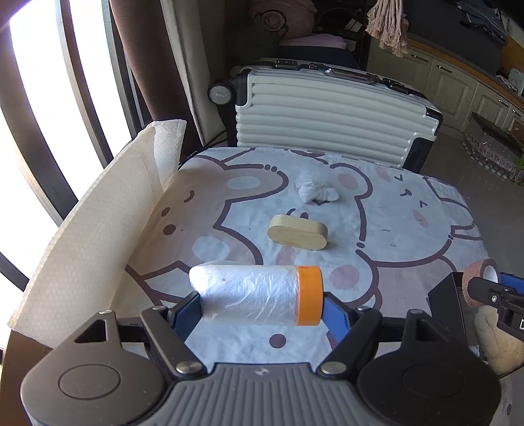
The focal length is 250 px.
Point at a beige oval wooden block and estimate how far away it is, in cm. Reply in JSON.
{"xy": [297, 232], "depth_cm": 36.0}
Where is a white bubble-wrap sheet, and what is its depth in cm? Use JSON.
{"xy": [98, 229], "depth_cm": 28.3}
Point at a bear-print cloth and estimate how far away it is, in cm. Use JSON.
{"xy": [393, 223], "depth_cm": 41.8}
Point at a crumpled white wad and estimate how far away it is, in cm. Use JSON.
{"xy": [316, 190], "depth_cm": 42.5}
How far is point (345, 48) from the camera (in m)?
0.501
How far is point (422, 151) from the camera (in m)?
0.479
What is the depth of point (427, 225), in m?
0.417
